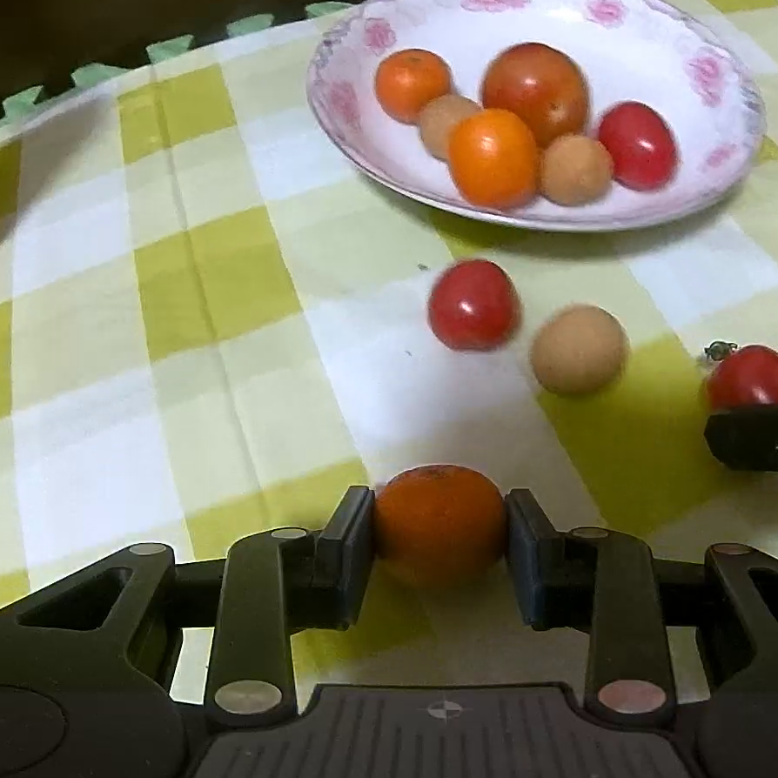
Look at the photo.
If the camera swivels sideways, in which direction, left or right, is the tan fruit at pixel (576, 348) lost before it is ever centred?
left

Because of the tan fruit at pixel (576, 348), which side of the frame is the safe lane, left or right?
left

